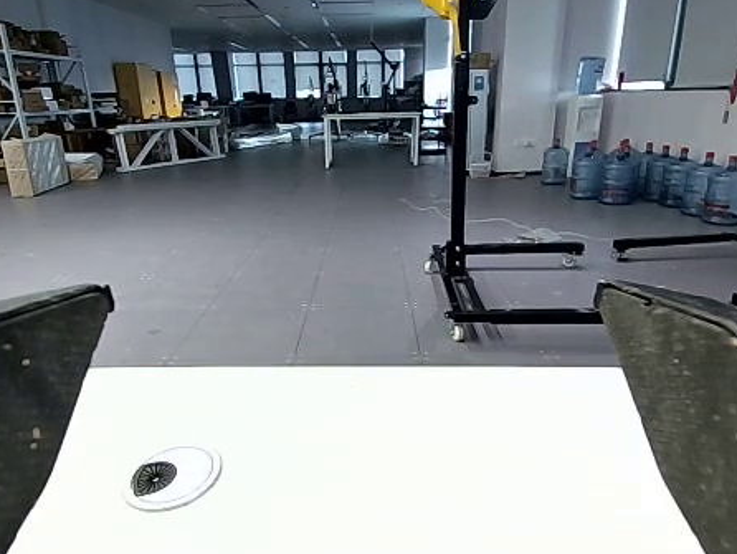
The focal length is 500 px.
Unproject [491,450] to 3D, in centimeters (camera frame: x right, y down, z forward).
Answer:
(8.2, 11.6, 34.2)

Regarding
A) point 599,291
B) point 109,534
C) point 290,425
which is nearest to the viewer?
point 599,291

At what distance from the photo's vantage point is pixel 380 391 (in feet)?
1.321

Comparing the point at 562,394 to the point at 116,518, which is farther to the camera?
the point at 562,394

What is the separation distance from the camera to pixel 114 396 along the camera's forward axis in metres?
0.396

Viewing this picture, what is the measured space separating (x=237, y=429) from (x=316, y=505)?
0.094 meters

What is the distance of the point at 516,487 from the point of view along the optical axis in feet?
1.025

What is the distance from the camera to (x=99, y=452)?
33.5cm

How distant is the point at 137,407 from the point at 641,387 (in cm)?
38.0

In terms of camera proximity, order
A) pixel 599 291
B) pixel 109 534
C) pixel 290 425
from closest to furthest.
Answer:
pixel 599 291 → pixel 109 534 → pixel 290 425

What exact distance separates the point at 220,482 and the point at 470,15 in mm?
2040

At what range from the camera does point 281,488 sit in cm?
30.7

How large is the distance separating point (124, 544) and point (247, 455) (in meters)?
0.087

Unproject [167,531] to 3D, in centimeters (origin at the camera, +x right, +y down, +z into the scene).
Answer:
(-11.2, 14.2, 27.6)

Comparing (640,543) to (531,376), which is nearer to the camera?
(640,543)

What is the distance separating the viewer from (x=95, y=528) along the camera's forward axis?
0.276 metres

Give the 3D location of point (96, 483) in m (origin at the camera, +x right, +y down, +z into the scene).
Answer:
(-0.171, 0.130, 0.307)

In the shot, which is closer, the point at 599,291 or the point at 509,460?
the point at 599,291

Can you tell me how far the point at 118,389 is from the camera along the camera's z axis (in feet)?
1.323

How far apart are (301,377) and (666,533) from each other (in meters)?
0.262

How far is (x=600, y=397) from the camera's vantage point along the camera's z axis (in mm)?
399

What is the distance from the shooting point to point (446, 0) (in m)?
1.918

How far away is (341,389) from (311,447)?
71 millimetres
